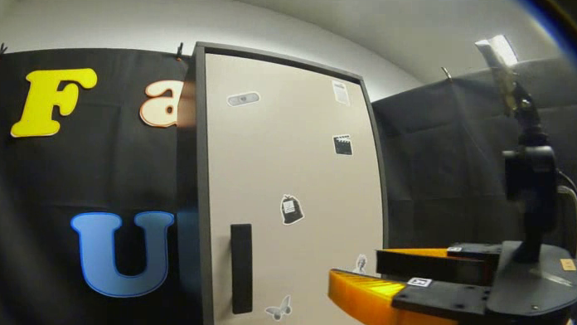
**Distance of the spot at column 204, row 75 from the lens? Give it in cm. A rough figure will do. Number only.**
44

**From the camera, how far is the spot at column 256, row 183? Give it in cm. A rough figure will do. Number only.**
42

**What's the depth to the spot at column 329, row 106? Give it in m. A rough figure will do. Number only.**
0.54

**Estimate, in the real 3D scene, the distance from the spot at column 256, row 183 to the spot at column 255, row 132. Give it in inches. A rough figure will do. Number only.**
4

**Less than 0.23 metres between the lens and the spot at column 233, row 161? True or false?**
false

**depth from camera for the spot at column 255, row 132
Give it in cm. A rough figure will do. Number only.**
44

